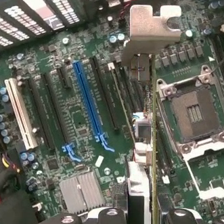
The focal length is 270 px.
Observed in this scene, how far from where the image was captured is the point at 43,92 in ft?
1.07

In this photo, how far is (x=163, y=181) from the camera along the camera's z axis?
0.30 metres

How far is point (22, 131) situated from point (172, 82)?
18.5 cm

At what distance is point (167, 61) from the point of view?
310mm

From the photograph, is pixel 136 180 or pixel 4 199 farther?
pixel 4 199

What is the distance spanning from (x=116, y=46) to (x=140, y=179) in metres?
0.21

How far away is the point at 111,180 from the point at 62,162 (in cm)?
6.3

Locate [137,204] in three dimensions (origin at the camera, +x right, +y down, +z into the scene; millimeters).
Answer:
(13, 45, 130)

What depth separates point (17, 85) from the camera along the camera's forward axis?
0.32 meters

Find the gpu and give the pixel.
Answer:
(144, 150)

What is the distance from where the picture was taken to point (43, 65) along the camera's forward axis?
32.6cm

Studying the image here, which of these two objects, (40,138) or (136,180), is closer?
(136,180)

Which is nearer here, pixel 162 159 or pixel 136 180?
pixel 136 180

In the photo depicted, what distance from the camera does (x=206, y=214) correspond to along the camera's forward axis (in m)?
0.32

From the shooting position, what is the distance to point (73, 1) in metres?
0.26

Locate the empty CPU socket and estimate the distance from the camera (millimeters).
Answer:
[193, 112], 312 millimeters

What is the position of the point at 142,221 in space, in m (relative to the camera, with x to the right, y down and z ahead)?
(0.015, 0.053, 0.128)

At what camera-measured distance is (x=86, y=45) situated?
0.32 m

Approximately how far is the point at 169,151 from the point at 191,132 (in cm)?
3.5
